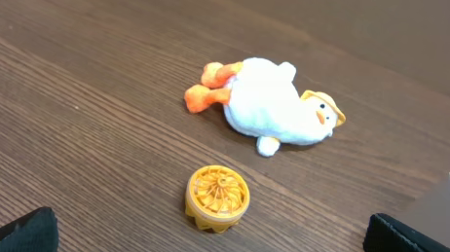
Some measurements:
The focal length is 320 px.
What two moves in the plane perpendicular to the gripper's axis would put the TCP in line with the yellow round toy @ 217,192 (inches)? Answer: right by 0.2 inches, down by 3.7 inches
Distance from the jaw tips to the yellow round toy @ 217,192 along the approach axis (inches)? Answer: 4.9 inches
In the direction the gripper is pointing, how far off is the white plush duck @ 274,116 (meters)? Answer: 0.206 meters
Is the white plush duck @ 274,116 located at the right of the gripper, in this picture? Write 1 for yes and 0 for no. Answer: 1
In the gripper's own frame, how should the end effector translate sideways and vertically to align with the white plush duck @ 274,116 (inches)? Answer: right by 2.3 inches, down by 2.7 inches
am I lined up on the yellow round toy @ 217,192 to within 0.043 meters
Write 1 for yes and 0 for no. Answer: 0
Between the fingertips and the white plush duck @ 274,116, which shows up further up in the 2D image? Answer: the white plush duck @ 274,116
